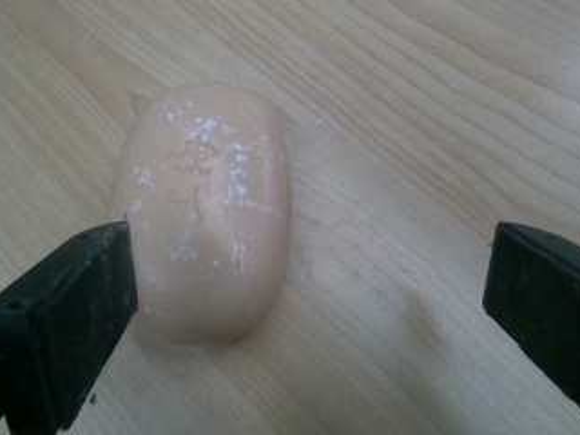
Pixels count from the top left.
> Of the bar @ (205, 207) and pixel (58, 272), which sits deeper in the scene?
the bar @ (205, 207)
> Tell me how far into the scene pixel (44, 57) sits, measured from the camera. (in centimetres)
17.7 cm
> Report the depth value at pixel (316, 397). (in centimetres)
12.0 cm
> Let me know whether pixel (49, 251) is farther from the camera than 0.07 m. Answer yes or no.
yes
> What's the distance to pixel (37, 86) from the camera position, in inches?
6.7 in
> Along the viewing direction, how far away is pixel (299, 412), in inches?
4.7 in
